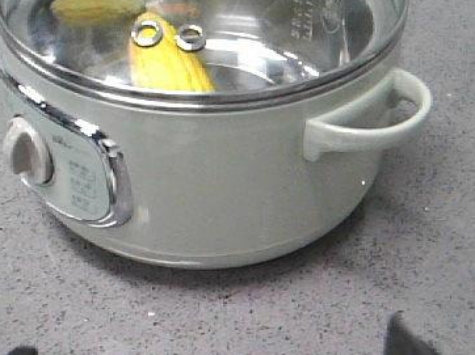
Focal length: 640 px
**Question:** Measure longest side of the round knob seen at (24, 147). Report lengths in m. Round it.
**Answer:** 0.04

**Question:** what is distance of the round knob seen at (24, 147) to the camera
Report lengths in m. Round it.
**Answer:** 0.35

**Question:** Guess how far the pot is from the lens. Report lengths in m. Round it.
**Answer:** 0.31

